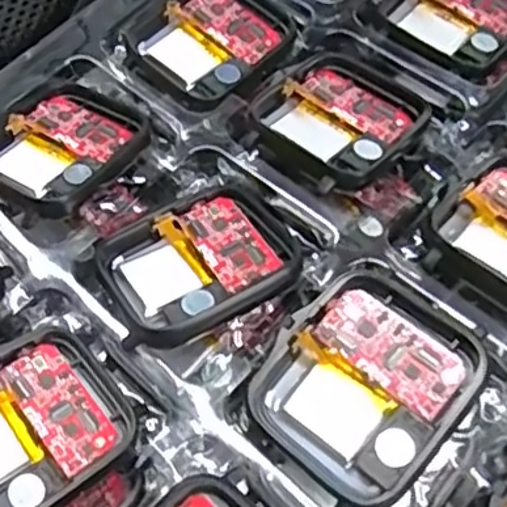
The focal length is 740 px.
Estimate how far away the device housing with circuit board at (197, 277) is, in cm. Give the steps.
Edges: (114, 305), (282, 222)
True size ≈ 4.5 cm
Size in the image = √((282 − 114)² + (305 − 222)²) = 187 px
Depth = focal length × true size ÷ size in the image = 740 × 4.5 ÷ 187 = 17.8 cm
